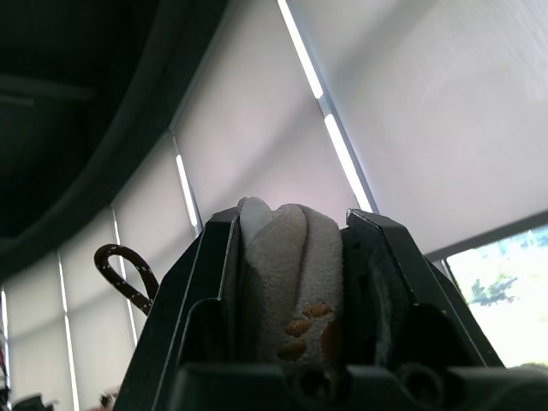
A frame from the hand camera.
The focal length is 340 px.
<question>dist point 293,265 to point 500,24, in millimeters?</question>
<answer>955</answer>
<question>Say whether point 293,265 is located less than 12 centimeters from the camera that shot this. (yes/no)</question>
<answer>Yes.</answer>
